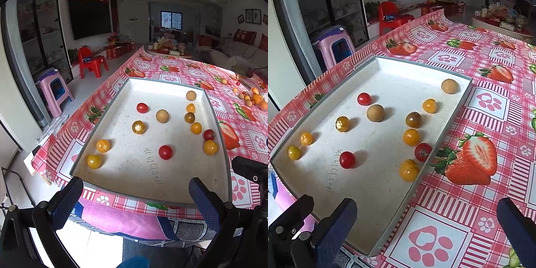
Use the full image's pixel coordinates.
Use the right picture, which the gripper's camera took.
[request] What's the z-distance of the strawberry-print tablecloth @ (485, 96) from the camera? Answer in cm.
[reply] 26.8
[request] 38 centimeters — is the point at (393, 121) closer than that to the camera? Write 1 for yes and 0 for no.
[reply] 1
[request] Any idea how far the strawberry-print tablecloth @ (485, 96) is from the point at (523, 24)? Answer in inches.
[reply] 79.6
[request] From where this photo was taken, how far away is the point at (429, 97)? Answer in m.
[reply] 0.277
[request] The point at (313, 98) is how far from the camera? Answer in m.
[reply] 0.283
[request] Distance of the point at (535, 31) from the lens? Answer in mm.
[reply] 2169
